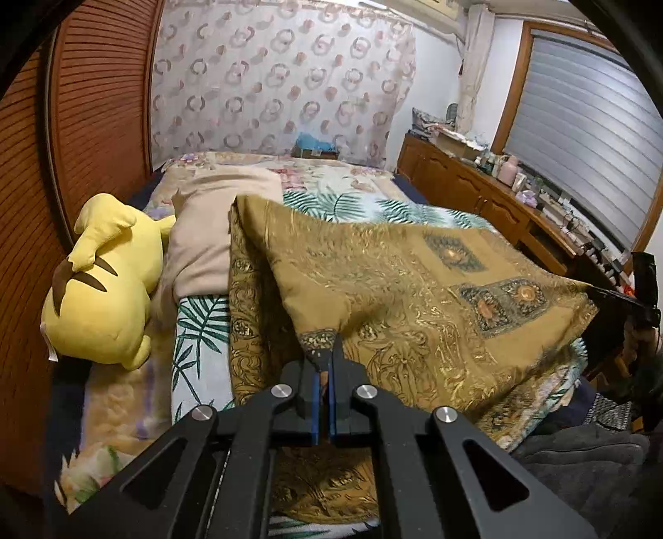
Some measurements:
Depth estimate for the spot at pixel (345, 157), please. -> 2.15 m
By how much does the camera's distance to the spot at pixel (149, 426) exceed its distance to the spot at pixel (342, 397)? -> 0.22 m
Estimate the true distance between the spot at pixel (342, 397) and the spot at pixel (329, 142). -> 2.27 m
Estimate depth: the spot at pixel (256, 348). -> 0.19 m
